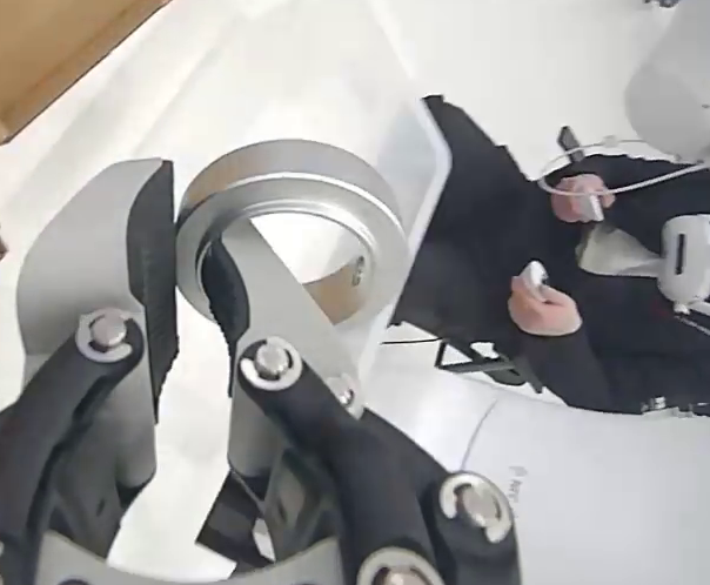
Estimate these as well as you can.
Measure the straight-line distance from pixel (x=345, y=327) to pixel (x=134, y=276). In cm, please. 6.7cm.
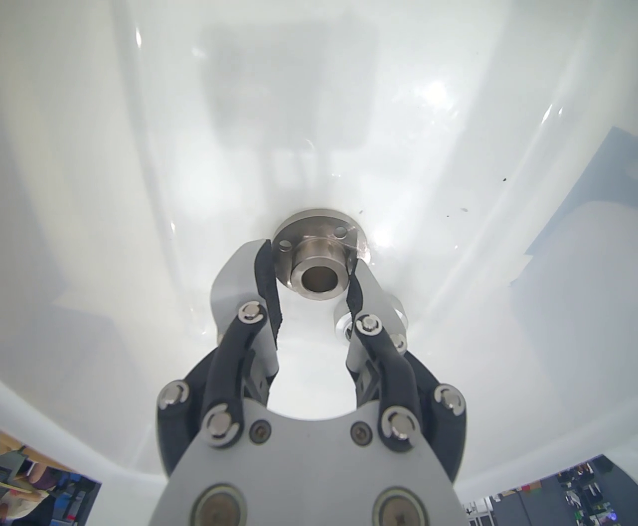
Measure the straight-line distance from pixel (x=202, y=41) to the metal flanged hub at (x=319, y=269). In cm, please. 10.5cm.
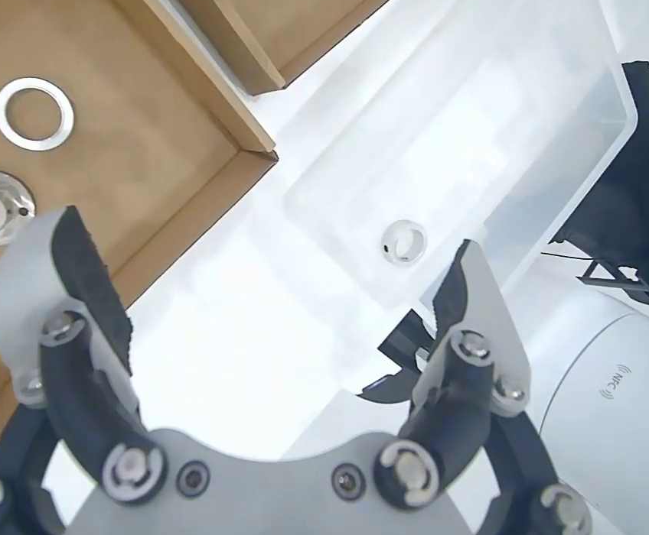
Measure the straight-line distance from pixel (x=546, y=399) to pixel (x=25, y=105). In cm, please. 56.2cm.
